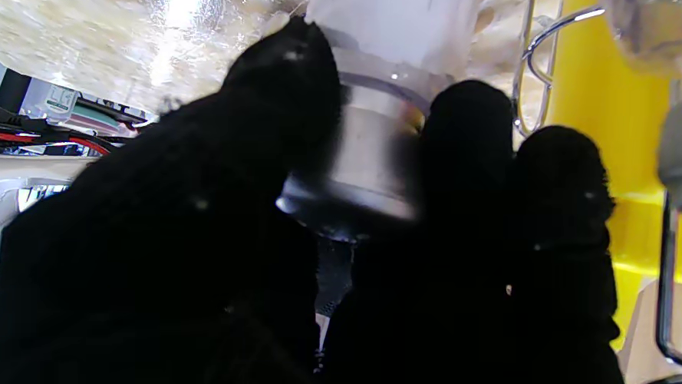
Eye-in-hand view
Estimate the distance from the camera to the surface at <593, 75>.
Somewhere near 11.9cm.
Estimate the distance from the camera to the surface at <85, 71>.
Somewhere near 58.7cm.
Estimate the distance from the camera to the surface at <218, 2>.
Somewhere near 30.1cm.
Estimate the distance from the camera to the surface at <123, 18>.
Somewhere near 36.7cm.
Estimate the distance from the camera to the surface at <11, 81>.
Somewhere near 70.7cm.
